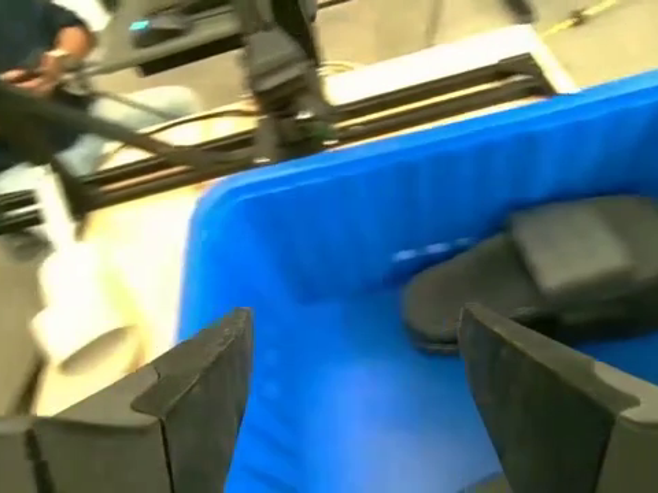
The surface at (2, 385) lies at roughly 1586 millimetres from the camera.
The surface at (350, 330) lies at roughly 493 millimetres from the camera.
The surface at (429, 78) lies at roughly 718 millimetres from the camera.
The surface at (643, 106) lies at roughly 343 millimetres from the camera.
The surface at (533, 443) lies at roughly 76 millimetres from the camera.
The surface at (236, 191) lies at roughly 373 millimetres from the camera.
